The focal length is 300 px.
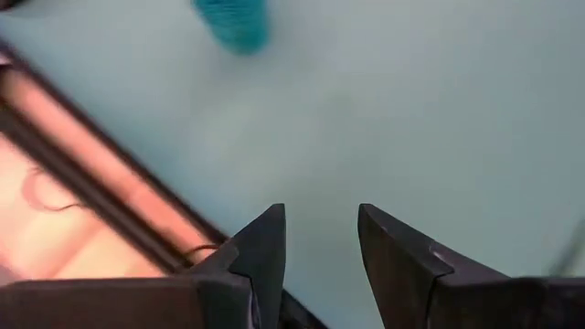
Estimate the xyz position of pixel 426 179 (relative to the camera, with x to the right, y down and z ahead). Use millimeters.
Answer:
(139, 13, 313)

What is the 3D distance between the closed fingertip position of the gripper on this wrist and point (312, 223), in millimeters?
206

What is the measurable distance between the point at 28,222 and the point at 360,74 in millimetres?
374

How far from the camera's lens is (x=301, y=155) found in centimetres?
30.3

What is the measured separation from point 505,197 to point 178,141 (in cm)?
35.0

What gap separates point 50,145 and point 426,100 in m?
0.376

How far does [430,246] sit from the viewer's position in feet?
0.235

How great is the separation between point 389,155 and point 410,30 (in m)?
0.126

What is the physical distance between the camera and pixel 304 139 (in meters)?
0.301

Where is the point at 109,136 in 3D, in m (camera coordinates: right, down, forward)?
(-0.183, -0.030, 0.288)

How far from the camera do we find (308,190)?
0.307 metres

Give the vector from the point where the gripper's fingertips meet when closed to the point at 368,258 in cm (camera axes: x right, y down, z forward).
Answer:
(1.3, 1.0, -1.6)

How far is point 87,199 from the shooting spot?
11.58 inches

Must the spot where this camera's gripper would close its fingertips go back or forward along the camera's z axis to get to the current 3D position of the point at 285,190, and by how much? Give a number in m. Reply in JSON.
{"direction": "forward", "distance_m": 0.196}

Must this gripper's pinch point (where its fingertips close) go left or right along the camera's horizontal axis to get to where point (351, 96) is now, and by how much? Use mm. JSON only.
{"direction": "right", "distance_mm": 46}

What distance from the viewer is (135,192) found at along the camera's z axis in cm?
29.3

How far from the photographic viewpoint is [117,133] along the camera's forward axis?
290 millimetres

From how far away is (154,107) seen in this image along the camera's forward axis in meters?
0.290

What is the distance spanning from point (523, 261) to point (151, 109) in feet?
1.417

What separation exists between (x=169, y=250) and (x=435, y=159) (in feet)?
0.956

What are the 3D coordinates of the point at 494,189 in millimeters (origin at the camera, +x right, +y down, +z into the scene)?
(216, 24, 317)

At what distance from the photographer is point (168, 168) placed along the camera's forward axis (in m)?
0.296
